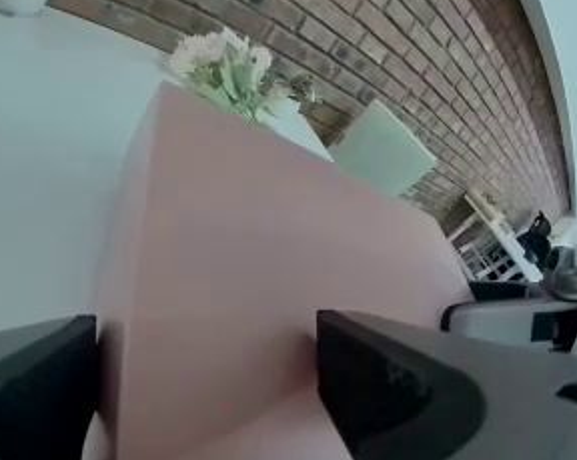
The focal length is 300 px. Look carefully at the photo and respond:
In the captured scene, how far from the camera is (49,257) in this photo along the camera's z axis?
0.137 metres

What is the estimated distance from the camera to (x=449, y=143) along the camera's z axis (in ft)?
4.234

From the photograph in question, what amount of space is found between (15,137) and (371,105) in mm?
874

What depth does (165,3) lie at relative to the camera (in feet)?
1.607

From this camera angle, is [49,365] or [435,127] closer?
[49,365]

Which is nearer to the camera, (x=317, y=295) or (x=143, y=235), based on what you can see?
(x=143, y=235)

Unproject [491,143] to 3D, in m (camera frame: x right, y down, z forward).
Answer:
(1.049, -0.396, 1.437)

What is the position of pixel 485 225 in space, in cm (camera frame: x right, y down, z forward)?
(120.1, 0.2, 179.6)

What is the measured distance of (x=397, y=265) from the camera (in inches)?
6.22

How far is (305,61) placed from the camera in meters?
0.737

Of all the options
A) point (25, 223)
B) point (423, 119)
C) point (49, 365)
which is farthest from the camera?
point (423, 119)

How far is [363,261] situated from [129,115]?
253mm

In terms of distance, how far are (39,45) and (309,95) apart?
1.304 ft

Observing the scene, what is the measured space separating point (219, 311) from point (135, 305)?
0.082ft

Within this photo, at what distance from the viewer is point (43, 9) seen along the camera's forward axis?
24.6cm

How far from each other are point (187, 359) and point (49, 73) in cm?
30.6

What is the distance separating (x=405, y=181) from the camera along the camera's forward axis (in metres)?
0.879

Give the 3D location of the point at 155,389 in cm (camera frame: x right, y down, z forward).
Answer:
(-3.1, 4.1, 6.8)

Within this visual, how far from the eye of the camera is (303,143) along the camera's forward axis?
0.503 m

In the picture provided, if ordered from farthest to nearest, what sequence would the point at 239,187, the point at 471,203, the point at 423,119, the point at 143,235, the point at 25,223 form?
the point at 471,203 → the point at 423,119 → the point at 25,223 → the point at 239,187 → the point at 143,235

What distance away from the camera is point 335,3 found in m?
0.637

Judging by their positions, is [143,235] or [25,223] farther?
[25,223]

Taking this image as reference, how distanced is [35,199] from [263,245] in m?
0.153
